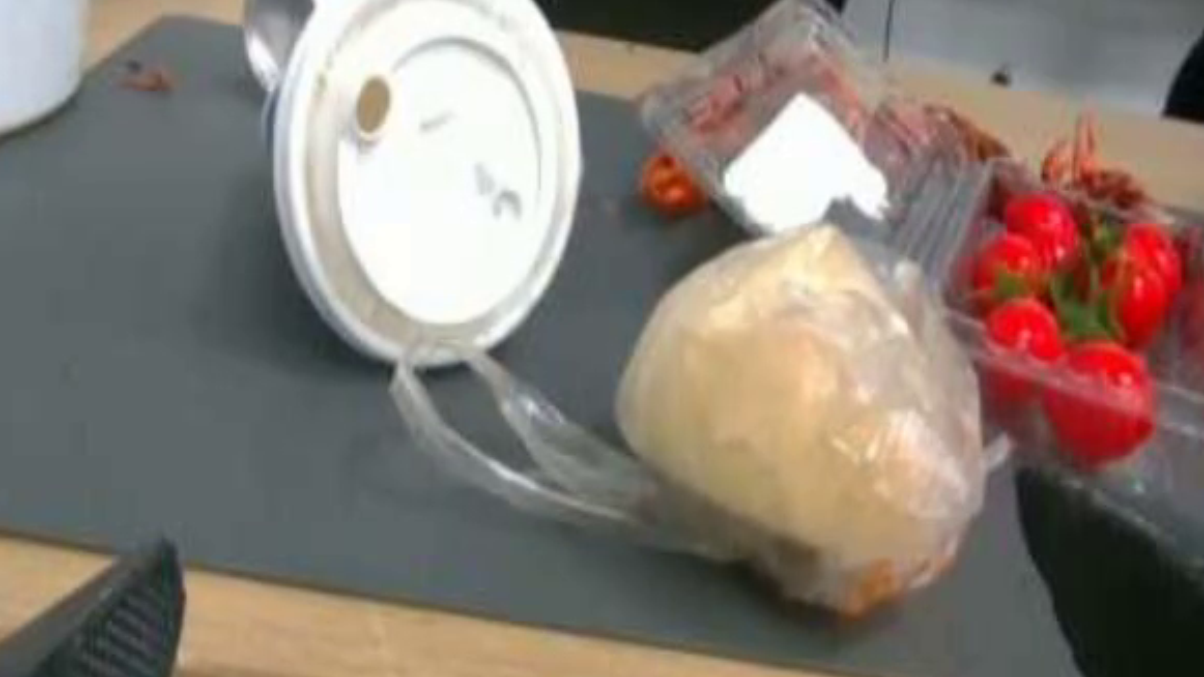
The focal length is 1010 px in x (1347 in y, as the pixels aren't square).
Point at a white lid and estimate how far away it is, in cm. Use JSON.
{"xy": [423, 114], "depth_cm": 27.2}
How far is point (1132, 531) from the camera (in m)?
0.097
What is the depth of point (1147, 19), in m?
2.677
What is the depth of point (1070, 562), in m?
0.107
